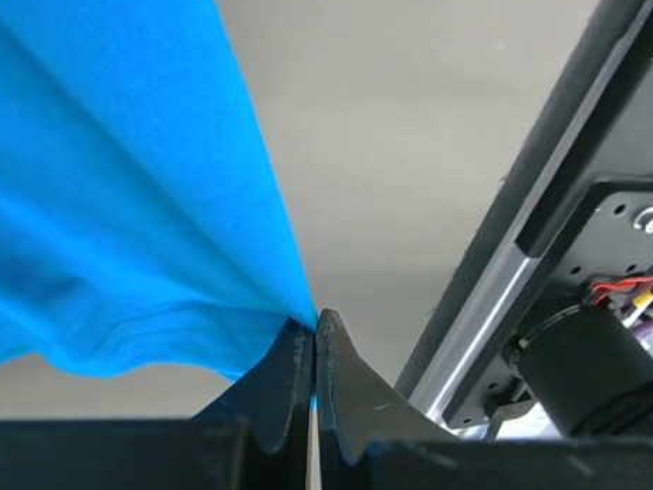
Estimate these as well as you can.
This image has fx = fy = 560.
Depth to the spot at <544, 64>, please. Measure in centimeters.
Depth: 21.0 centimeters.
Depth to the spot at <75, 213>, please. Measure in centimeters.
Depth: 17.7 centimeters.
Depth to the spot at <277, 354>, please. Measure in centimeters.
Depth: 10.9 centimeters.
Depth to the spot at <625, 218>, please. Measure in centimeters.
Depth: 27.9 centimeters.
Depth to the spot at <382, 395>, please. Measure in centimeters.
Depth: 8.8 centimeters.
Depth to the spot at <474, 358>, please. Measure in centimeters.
Depth: 33.9 centimeters.
